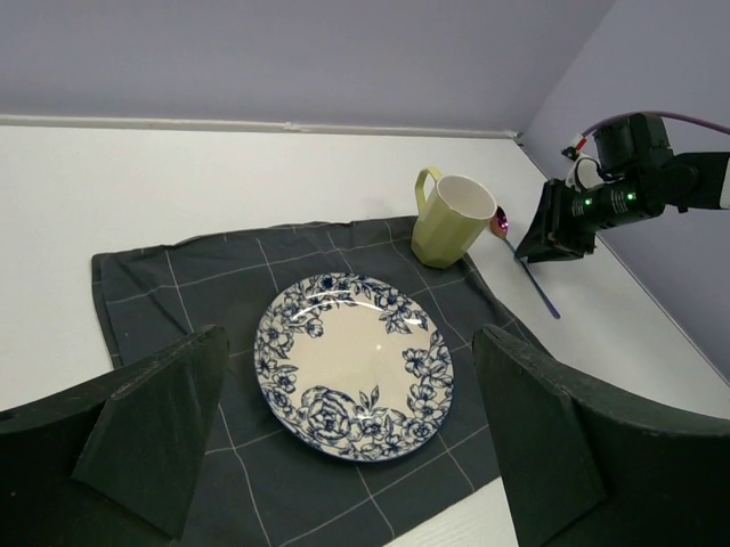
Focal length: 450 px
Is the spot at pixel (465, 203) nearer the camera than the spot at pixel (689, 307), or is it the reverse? The spot at pixel (465, 203).
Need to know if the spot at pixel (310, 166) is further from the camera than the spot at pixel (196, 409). Yes.
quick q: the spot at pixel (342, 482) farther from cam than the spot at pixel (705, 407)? No.
